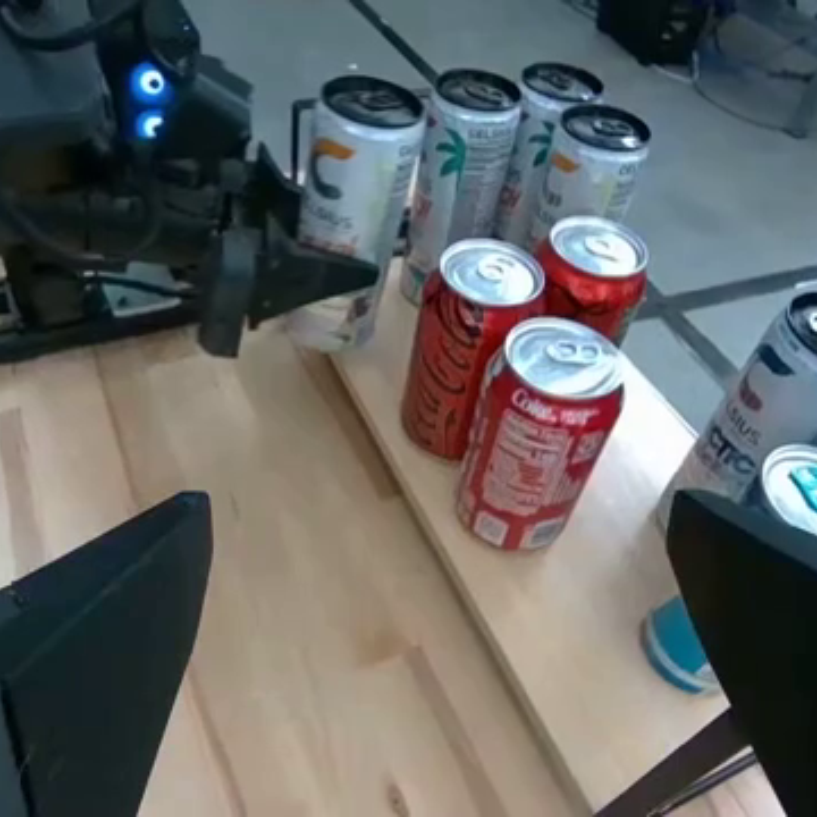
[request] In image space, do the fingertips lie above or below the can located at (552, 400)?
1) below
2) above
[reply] 1
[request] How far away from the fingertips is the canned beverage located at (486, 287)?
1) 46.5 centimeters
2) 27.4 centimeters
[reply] 2
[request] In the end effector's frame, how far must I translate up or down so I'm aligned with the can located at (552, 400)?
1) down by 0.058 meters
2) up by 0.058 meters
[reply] 1
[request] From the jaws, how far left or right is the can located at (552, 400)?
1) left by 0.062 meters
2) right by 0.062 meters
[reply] 2
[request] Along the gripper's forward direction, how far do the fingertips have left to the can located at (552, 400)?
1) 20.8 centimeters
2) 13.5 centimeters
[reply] 1
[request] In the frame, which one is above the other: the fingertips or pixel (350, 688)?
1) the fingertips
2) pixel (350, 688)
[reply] 1
